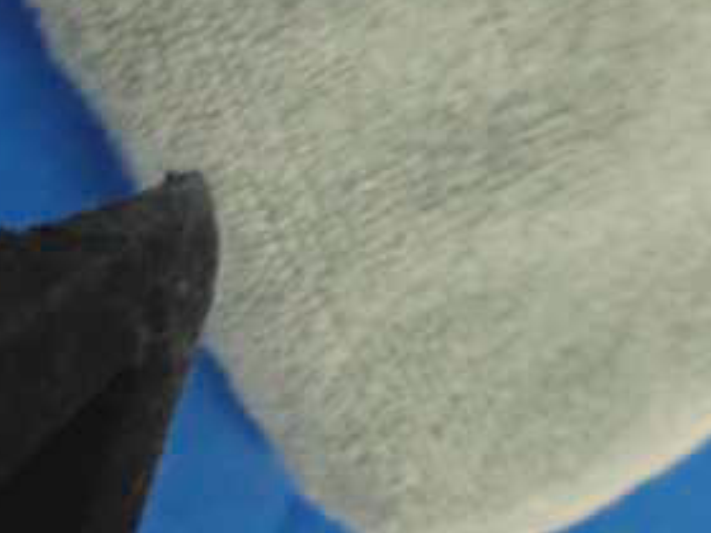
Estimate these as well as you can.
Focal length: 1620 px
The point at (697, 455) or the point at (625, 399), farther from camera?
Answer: the point at (697, 455)
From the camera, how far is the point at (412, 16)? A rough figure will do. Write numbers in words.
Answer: eighteen centimetres
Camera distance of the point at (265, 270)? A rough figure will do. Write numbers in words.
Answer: eighteen centimetres
